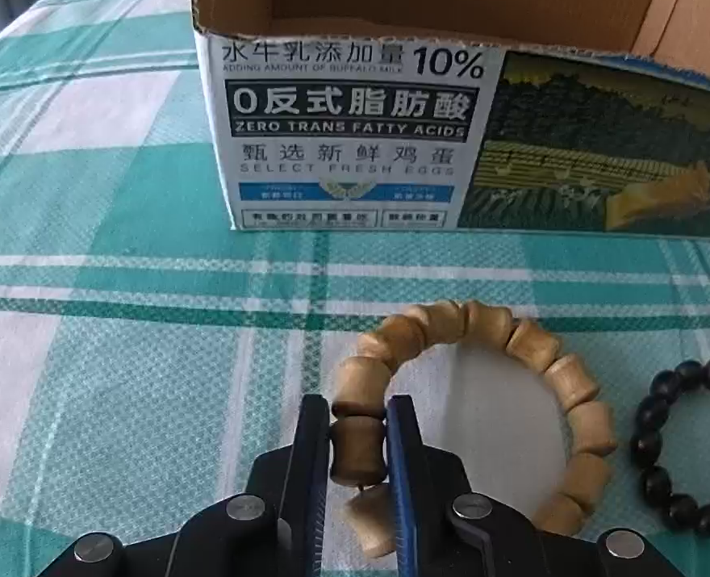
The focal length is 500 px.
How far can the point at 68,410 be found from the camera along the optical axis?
0.438ft

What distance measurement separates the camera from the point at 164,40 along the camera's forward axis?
0.29m

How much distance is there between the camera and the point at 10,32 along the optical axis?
315 mm

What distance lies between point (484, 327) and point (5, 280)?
178 mm

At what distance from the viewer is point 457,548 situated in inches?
2.87

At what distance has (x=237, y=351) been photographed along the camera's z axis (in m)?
0.15

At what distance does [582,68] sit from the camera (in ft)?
0.43

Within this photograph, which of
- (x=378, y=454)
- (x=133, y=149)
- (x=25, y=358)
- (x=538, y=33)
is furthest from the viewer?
(x=538, y=33)

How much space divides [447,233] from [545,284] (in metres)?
0.04

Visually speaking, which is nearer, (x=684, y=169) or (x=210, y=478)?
(x=210, y=478)

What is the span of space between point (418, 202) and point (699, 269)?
13.6cm

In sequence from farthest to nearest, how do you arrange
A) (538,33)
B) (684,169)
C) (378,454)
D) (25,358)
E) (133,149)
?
(538,33)
(133,149)
(684,169)
(25,358)
(378,454)

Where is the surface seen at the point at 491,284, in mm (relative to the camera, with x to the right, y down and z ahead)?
(49, -1, 174)

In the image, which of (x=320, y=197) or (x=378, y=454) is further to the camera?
(x=320, y=197)

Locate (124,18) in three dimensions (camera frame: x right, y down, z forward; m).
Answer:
(-0.180, -0.211, 0.318)

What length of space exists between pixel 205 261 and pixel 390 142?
77mm

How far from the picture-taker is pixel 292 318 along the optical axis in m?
0.16

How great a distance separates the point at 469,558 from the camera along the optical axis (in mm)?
70

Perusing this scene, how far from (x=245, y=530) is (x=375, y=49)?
0.393ft

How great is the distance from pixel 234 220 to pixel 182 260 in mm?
24

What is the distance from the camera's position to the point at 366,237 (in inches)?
7.26

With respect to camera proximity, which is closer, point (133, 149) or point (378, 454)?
point (378, 454)

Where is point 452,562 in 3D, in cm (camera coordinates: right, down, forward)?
(1.5, 4.4, 7.0)
